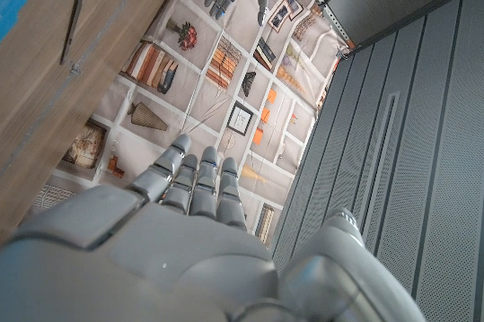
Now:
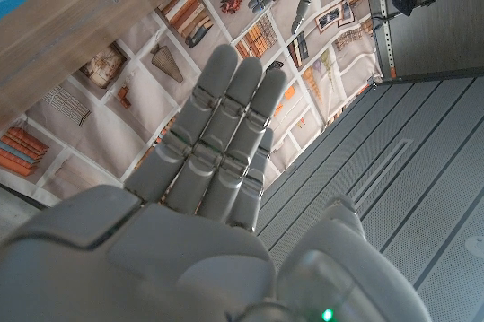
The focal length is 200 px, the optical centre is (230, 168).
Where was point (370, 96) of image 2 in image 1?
[341, 70]
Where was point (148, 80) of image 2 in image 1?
[134, 140]
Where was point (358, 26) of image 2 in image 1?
[308, 12]
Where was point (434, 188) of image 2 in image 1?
[445, 124]
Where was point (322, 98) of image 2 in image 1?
[303, 87]
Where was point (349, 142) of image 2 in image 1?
[341, 119]
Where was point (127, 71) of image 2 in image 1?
[111, 140]
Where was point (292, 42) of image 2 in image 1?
[255, 50]
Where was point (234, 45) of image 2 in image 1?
[204, 74]
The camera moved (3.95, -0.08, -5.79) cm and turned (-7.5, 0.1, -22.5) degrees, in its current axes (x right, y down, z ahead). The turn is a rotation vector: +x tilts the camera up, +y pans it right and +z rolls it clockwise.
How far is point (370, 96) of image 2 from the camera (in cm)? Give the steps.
Same point in image 1: (341, 70)
Lens distortion: small, but non-square pixels can throw off triangulation
Depth: about 217.4 cm
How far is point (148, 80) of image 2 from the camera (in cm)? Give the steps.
Same point in image 1: (134, 140)
Lens distortion: small, but non-square pixels can throw off triangulation
Depth: about 72.7 cm
